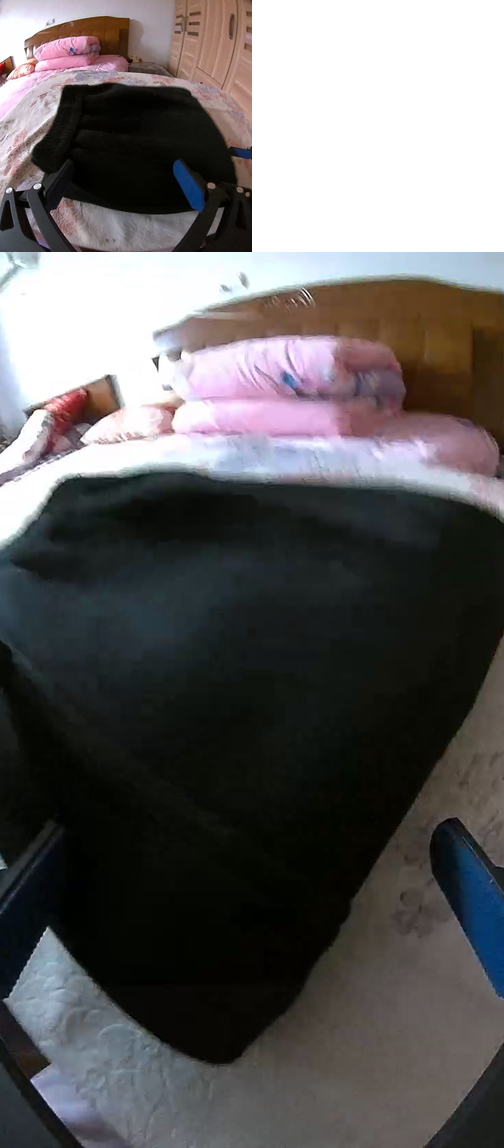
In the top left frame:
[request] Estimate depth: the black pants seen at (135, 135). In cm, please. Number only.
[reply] 14.6
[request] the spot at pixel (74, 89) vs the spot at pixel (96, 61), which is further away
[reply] spot at pixel (96, 61)
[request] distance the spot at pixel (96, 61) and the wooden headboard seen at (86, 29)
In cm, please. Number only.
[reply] 65.7
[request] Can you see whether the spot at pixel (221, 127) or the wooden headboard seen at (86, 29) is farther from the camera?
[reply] wooden headboard seen at (86, 29)
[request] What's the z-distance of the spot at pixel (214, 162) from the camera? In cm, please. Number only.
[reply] 12.7
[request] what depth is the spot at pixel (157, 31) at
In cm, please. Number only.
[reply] 125.9
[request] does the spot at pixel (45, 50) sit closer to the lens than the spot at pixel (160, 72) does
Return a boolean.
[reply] true
